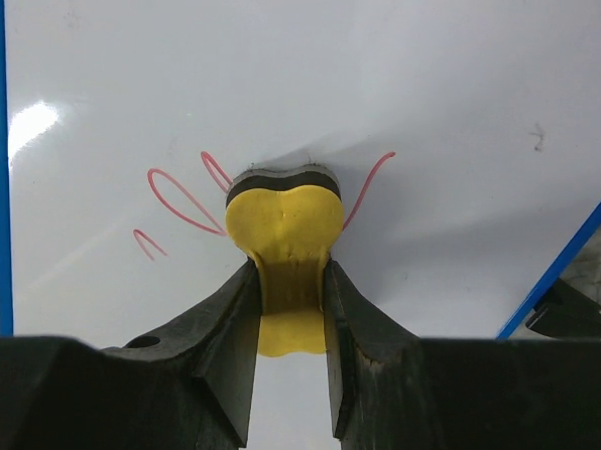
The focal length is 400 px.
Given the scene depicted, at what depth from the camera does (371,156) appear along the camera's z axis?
140mm

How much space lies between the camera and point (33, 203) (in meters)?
0.149

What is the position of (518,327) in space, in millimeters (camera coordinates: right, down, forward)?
(99, 47, 177)

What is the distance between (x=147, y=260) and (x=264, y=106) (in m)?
0.078

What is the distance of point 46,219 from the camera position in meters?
0.152

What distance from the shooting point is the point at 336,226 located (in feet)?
0.388

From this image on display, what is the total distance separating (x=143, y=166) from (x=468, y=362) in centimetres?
13.0

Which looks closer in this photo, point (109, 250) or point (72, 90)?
point (72, 90)

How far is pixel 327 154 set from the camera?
0.456 ft

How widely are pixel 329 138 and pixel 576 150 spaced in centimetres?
8.9

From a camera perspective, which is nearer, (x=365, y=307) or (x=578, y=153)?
(x=365, y=307)

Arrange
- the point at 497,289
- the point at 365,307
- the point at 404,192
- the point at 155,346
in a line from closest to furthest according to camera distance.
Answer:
1. the point at 155,346
2. the point at 365,307
3. the point at 404,192
4. the point at 497,289

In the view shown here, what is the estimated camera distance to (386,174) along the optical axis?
14.3cm

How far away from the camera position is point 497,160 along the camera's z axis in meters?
0.140

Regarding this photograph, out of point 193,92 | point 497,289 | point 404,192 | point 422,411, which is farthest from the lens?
point 497,289

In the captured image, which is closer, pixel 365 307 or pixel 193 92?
pixel 365 307

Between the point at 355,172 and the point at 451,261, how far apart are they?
0.187 ft

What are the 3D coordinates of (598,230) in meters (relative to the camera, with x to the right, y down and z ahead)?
(0.119, 0.002, 0.155)

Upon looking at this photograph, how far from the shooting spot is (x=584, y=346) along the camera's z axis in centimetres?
3.4

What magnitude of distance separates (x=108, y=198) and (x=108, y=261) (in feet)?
0.094

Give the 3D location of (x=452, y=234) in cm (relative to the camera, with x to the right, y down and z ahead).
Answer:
(6.0, 0.4, 15.5)

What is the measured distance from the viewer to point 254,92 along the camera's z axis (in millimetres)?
126

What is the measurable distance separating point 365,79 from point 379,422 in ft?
0.345
